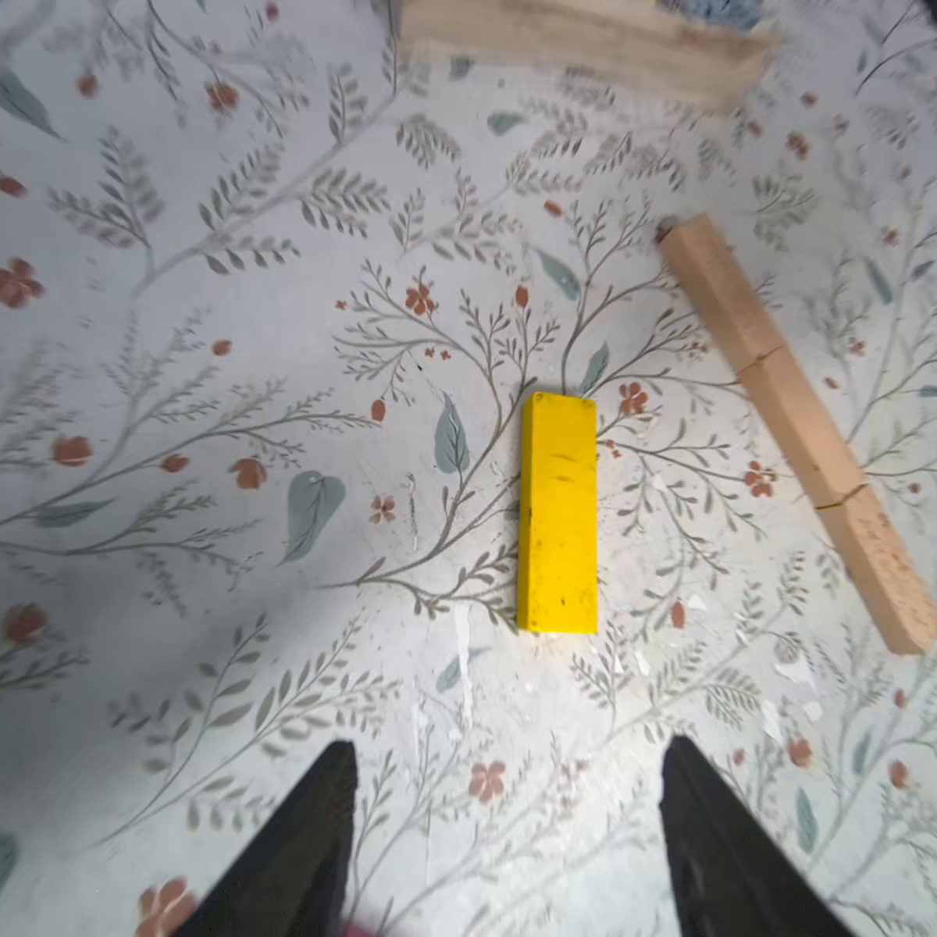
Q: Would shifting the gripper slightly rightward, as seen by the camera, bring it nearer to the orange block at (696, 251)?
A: yes
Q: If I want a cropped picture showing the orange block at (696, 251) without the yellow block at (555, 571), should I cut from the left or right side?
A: left
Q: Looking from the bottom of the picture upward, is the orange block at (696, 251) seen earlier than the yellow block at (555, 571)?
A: no
